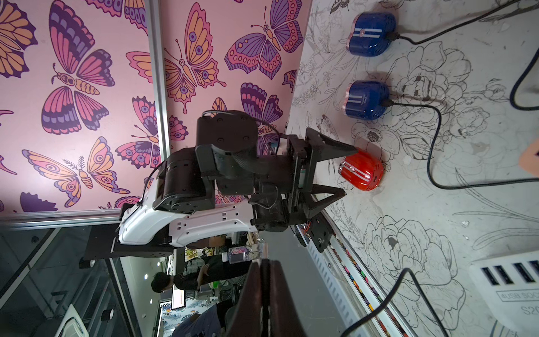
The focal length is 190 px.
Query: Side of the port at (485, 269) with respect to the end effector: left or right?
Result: right
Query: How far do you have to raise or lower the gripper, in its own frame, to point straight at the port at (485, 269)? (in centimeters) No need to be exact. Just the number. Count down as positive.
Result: 8
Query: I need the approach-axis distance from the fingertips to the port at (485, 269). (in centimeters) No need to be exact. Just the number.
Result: 6
